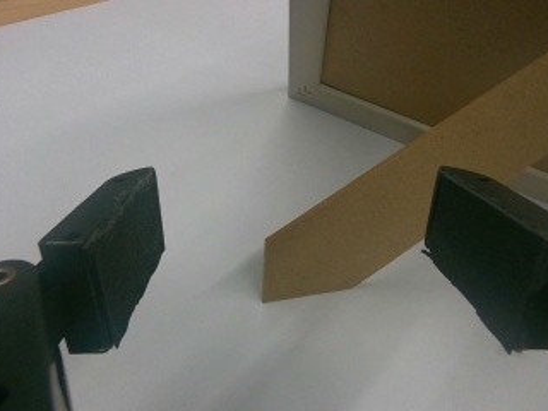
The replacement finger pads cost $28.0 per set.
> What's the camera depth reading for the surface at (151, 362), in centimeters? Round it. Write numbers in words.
fifteen centimetres
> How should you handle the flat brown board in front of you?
Grip it gently across its thin edges and lift it slowly so it doesn't tip or slip.
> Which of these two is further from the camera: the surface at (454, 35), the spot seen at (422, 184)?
the surface at (454, 35)
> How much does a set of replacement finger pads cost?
$28.0 per set
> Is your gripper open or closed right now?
It is open.
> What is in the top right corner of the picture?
It is a brown panel with a pale grey or white frame around it.
